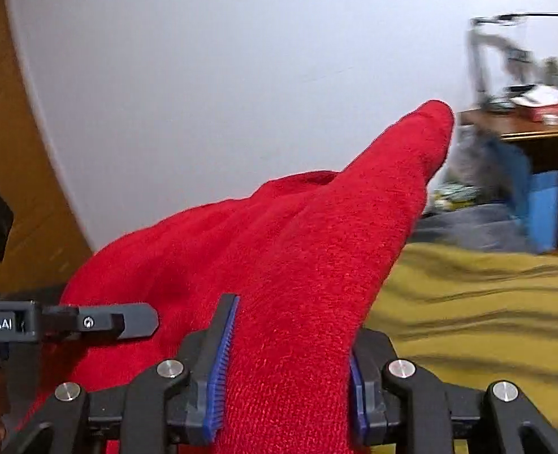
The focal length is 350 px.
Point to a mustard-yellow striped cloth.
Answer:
(496, 311)

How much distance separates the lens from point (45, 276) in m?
1.608

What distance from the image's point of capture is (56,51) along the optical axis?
1327 millimetres

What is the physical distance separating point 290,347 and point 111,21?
5.572 ft

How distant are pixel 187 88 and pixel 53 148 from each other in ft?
2.723

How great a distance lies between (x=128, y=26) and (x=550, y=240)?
2045 millimetres

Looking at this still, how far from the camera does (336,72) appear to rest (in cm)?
135.3

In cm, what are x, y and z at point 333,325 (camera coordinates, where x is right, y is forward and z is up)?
(1.6, 9.9, -2.9)

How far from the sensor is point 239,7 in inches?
48.87

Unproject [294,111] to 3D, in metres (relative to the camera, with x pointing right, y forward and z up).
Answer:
(0.066, 1.434, 0.485)

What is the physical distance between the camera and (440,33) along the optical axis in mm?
1245

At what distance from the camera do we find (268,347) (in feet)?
0.316

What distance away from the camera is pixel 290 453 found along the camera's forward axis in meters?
0.075

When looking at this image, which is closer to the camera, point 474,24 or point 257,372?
point 257,372

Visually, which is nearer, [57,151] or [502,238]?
[502,238]

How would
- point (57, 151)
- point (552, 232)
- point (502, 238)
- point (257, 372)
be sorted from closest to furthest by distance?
1. point (257, 372)
2. point (502, 238)
3. point (552, 232)
4. point (57, 151)

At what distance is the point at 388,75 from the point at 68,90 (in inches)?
59.32

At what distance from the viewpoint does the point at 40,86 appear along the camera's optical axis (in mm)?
1407
